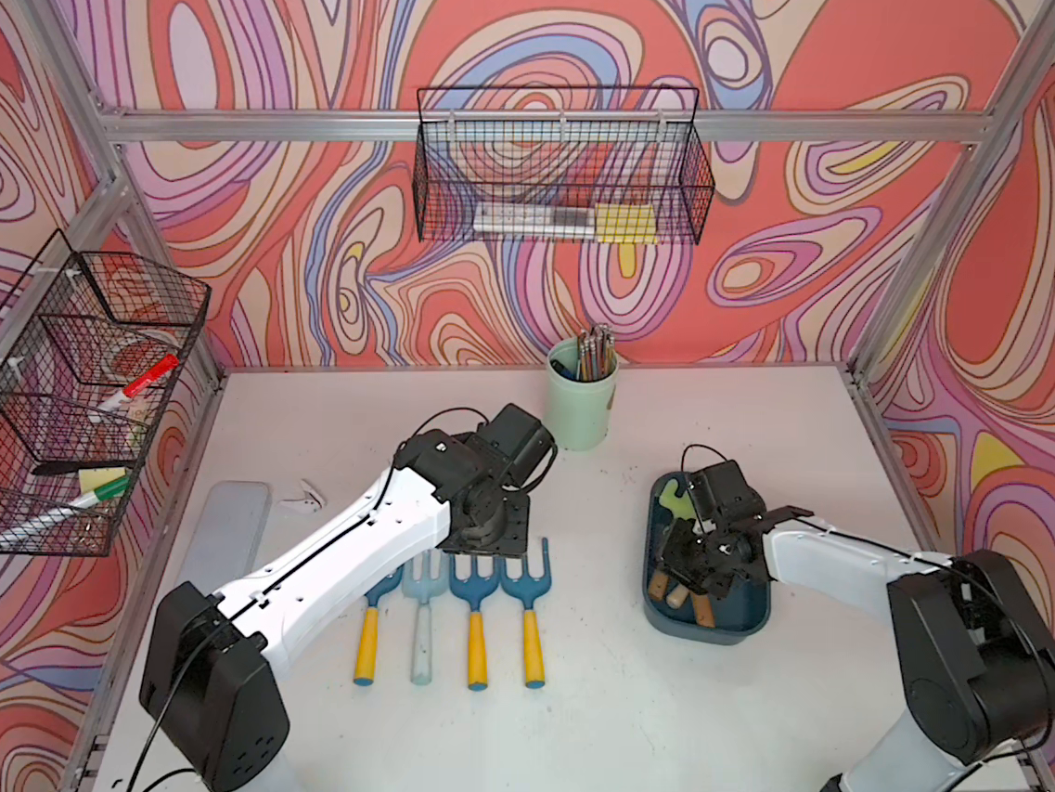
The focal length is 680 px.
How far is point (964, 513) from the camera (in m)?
1.001
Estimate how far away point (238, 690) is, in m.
0.419
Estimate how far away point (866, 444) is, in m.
1.132
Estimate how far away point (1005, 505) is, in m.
0.916
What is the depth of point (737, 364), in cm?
125.9
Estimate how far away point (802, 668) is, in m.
0.907
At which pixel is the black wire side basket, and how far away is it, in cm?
(34, 447), 75.2 cm
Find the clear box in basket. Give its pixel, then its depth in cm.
(542, 221), 83.6 cm
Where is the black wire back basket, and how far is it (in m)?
(550, 165), 0.983 m
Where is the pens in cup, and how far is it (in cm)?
(595, 345), 101.1 cm
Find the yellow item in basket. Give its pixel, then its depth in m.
(638, 218), 0.929 m
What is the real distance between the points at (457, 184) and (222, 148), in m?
0.332
